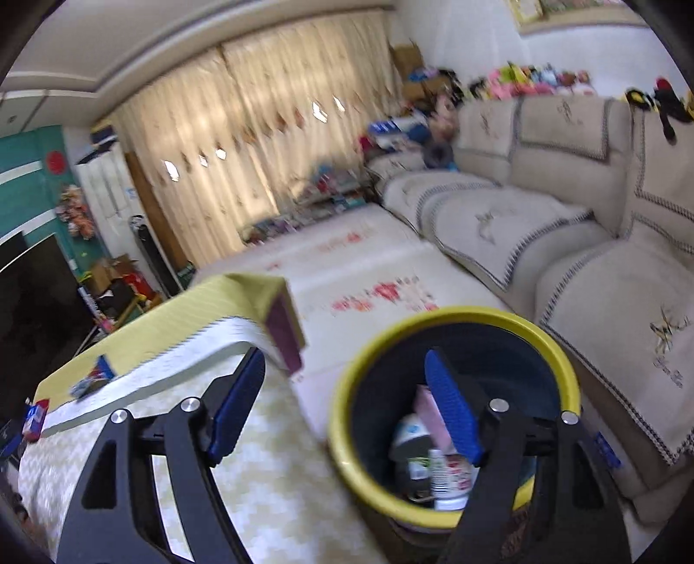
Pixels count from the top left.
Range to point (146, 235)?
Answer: The camera is 187.2 centimetres from point (146, 235).
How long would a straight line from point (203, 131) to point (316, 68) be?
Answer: It comes to 128.2 centimetres.
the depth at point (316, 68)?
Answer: The depth is 197.2 centimetres.
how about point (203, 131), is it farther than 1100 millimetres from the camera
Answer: Yes.
